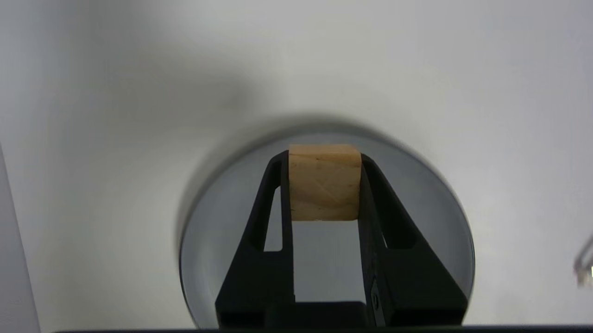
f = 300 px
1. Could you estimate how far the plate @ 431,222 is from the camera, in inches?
Approximately 9.0in.
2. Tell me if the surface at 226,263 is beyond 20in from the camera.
No.
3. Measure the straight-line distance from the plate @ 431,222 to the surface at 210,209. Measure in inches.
Approximately 6.7in.
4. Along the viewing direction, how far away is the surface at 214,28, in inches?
Approximately 9.0in.
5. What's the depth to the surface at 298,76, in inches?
Approximately 9.1in.
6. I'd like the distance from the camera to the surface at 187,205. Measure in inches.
Approximately 9.9in.
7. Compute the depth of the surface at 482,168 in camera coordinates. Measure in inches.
Approximately 9.2in.
